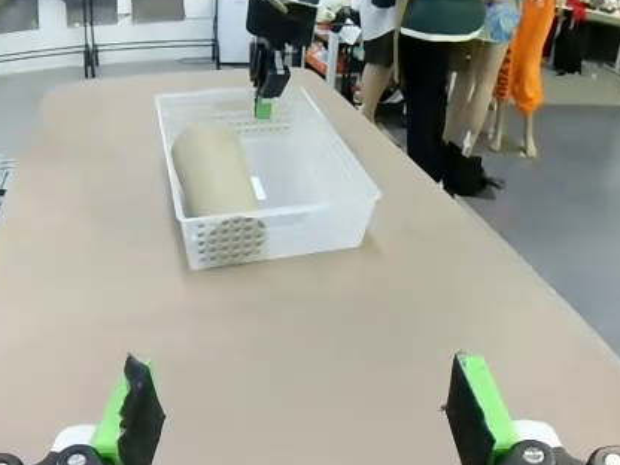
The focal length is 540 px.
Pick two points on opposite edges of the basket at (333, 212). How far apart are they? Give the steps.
Real size ≈ 20.8 cm
Edges: (171, 184), (354, 157)
Size in pixels = sqrt((354 - 171)^2 + (184 - 157)^2) = 185 px
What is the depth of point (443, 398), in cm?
42.5
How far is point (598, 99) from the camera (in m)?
4.279
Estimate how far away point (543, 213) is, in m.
2.453
